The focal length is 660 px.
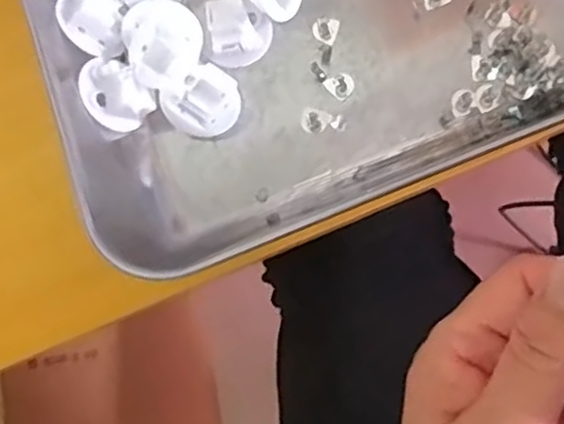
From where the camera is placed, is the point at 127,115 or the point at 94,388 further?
the point at 94,388

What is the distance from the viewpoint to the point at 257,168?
291 millimetres

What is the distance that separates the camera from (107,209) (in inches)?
10.18

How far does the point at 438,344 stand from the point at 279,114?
12.9 cm

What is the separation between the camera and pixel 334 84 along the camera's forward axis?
0.289m

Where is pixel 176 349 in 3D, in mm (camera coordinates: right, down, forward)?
(-92, 120, 653)

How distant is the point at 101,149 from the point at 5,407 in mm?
158

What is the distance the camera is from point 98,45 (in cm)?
28.6

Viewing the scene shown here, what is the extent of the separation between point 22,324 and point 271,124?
13.9 cm

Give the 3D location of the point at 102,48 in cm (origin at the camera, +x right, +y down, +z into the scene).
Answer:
(-7.6, -7.1, 28.7)

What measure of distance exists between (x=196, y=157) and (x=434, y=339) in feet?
0.449

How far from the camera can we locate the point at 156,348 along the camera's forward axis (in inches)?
23.92

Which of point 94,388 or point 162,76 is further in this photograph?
point 94,388

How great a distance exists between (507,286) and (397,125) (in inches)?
4.10

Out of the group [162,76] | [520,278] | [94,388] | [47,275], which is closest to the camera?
[520,278]

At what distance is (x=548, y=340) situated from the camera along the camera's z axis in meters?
0.175

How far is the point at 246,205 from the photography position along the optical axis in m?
0.289

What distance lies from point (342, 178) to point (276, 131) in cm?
3.6

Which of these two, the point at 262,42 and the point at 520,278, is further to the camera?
the point at 262,42

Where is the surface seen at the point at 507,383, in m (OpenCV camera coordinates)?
(0.059, 0.044, 0.177)

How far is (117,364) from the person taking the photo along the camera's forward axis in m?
0.519

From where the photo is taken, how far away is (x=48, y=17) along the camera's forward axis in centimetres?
27.6

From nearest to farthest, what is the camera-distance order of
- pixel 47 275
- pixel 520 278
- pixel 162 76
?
pixel 520 278
pixel 162 76
pixel 47 275
